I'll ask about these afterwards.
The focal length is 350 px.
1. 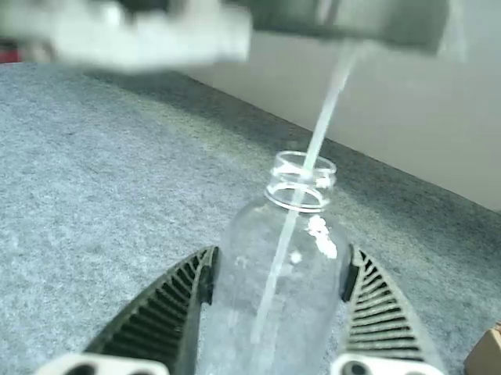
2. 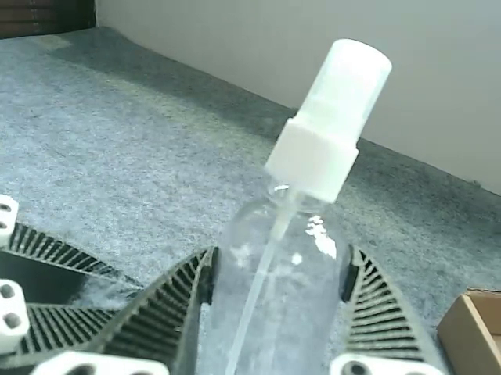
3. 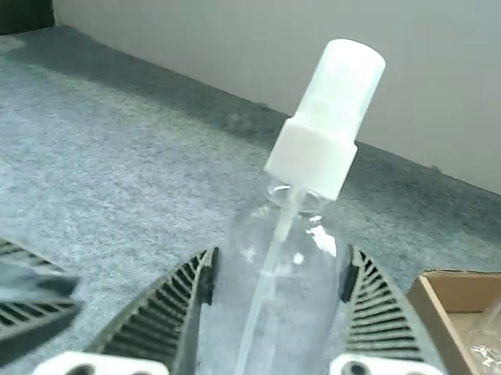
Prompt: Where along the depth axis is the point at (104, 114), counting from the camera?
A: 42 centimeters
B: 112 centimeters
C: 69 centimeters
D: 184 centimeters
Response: A: 42 centimeters

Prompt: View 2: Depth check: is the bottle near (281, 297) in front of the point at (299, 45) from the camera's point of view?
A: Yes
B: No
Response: A: Yes

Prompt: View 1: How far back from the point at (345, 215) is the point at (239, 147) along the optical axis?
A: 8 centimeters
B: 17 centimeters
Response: A: 8 centimeters

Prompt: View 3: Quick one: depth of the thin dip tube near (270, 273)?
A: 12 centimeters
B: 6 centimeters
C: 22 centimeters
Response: A: 12 centimeters

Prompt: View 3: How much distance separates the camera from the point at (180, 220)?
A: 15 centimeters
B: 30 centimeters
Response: B: 30 centimeters

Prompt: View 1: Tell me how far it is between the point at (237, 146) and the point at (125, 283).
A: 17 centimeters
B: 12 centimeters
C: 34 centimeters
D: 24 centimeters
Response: D: 24 centimeters

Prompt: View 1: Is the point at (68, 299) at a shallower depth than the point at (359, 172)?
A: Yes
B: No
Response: A: Yes

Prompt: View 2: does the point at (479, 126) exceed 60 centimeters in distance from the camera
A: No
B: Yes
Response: A: No

